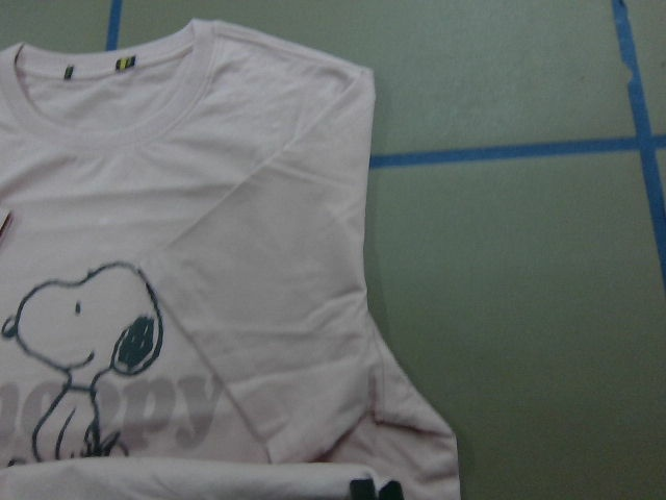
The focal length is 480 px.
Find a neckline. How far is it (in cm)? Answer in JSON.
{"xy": [195, 39], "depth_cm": 39.0}
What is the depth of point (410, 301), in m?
0.313
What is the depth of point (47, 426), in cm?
31.9
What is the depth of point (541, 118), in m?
0.335
